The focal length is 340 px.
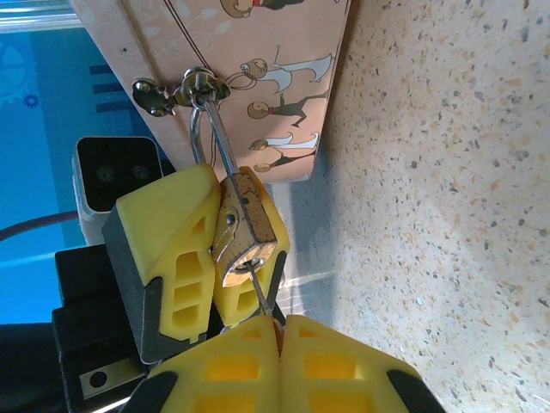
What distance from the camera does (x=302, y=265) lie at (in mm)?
387

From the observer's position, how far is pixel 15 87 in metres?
0.71

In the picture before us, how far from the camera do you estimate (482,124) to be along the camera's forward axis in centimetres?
10.2

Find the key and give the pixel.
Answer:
(260, 292)

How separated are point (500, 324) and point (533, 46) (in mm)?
83

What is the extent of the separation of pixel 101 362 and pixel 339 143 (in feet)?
0.56

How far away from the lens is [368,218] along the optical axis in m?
0.19

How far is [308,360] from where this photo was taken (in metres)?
0.07

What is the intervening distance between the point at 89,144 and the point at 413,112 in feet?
0.51

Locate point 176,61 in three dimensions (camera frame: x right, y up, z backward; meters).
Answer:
(-0.035, 0.053, -0.119)

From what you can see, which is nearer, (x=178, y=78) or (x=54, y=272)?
(x=178, y=78)

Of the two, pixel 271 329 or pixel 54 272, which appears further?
pixel 54 272

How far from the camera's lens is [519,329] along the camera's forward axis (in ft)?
0.33

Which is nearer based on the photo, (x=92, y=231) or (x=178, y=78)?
(x=178, y=78)

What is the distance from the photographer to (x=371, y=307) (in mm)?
209

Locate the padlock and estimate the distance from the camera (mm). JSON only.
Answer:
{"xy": [245, 225], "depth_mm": 99}

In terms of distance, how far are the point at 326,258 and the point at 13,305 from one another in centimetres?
71.0

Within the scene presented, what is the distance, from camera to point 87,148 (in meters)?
0.17

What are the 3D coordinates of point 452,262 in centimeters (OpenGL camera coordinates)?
(6.7, -2.0, -12.7)
